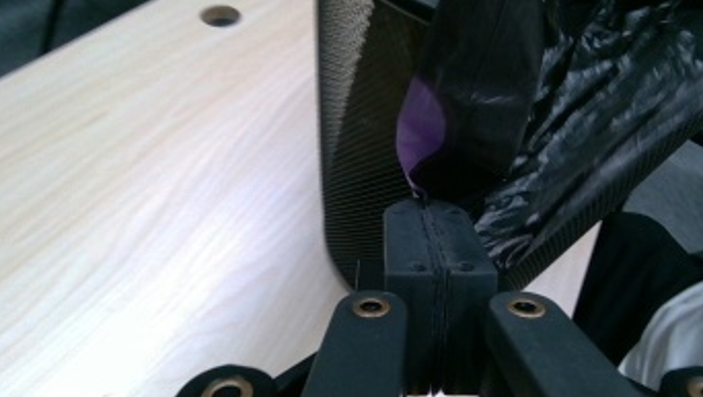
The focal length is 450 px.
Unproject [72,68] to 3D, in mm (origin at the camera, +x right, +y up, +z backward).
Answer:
(-299, 139, -503)

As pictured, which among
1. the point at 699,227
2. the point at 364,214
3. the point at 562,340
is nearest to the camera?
the point at 562,340

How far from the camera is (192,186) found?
1.380 ft

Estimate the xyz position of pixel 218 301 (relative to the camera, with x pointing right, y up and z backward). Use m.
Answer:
(-0.104, -0.081, -0.355)

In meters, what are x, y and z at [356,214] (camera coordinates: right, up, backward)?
(0.004, -0.011, -0.280)

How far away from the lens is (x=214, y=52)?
54.3cm

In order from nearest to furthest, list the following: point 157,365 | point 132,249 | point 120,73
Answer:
point 157,365 < point 132,249 < point 120,73

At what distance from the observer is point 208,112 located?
481 mm

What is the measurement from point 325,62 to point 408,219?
0.138 meters

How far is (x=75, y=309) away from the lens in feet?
1.126

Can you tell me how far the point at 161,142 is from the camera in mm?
450

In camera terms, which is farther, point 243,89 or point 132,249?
point 243,89

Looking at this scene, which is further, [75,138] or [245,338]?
[75,138]

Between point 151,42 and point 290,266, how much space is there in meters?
0.344

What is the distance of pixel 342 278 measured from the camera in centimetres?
37.4

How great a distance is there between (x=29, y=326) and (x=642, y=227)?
1.997 feet

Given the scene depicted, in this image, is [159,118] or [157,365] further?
[159,118]

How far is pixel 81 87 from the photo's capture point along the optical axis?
19.16 inches

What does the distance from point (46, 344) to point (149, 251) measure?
93 millimetres

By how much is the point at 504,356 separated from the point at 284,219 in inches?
13.88

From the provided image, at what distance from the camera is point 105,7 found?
5.381 ft

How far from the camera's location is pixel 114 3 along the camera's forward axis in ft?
5.449

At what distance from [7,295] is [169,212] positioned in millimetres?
127
